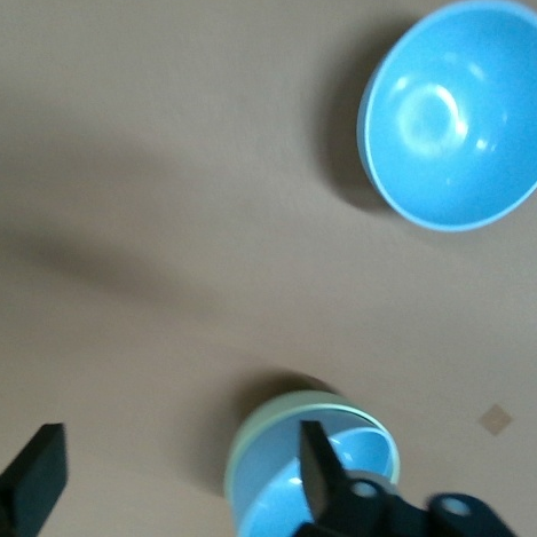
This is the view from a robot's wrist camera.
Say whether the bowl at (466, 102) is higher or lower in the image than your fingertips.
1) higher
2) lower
1
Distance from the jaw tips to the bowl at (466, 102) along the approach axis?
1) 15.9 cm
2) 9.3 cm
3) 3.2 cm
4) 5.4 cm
1
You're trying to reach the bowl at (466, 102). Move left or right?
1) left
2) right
2
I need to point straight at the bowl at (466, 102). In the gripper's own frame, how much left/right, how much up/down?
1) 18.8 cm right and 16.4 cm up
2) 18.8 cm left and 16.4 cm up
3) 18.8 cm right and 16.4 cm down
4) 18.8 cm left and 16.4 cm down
1
